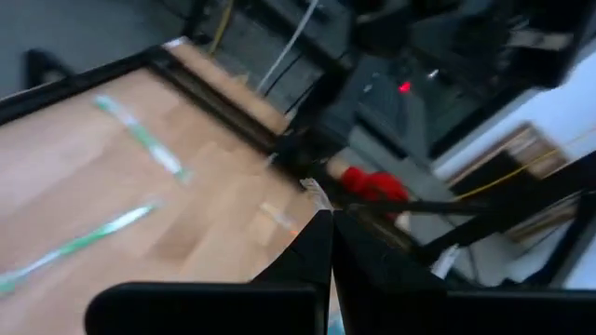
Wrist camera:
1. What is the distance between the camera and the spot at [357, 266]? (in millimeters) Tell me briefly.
About 69 mm.
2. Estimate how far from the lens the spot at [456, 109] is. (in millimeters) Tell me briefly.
Approximately 3399 mm.
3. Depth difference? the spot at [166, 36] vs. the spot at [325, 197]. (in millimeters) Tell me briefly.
1542 mm, approximately.
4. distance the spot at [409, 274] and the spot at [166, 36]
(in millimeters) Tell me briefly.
Somewhere around 2564 mm.
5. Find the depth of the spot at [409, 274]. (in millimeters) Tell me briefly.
Its depth is about 62 mm.
